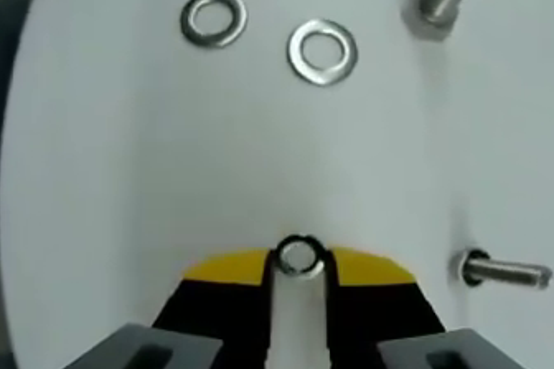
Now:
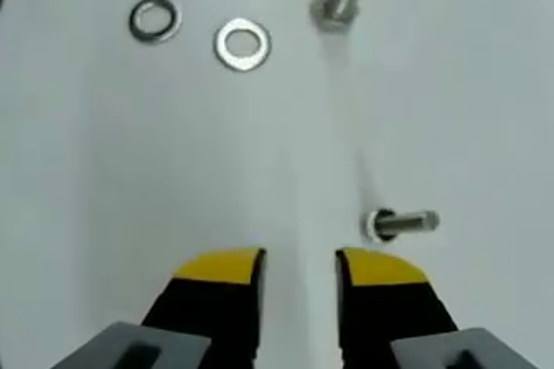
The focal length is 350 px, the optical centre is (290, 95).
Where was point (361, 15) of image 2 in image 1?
[461, 20]
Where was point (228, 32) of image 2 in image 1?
[304, 35]
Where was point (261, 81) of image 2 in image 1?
[345, 97]
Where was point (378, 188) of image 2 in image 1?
[471, 226]
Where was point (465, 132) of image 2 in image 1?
out of view
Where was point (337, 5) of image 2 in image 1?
[435, 7]
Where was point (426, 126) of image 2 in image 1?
[527, 155]
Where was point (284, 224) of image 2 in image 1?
hidden
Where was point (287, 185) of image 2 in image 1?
[371, 228]
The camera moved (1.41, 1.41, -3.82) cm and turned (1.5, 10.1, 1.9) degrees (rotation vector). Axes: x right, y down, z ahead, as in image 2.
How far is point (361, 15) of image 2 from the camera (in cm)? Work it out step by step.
Match in image 1: (461, 20)
Lens distortion: too large to triangulate
Estimated depth ≈ 24.5 cm
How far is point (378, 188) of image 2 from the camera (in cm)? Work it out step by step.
Match in image 1: (471, 226)
Lens distortion: too large to triangulate
Estimated depth ≈ 19.9 cm
